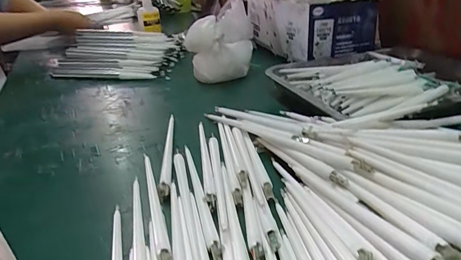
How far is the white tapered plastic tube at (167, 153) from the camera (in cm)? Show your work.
Edges: (171, 114), (162, 201)
Real span ≈ 10.5 cm
Span in the image = √((171 − 162)² + (201 − 114)²) = 87 px
Focal length ≈ 380 px
Distance from the camera = focal length × real span / span in the image = 380 × 10.5 / 87 = 45.9 cm
